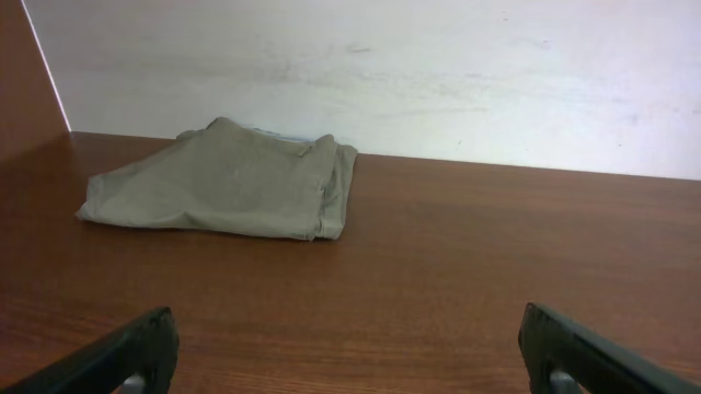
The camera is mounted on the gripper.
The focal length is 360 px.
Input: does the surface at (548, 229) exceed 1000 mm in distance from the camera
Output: No
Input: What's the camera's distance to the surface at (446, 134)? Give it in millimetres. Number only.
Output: 609
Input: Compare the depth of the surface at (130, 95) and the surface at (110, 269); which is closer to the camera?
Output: surface at (110, 269)
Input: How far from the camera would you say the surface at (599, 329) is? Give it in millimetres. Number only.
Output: 320
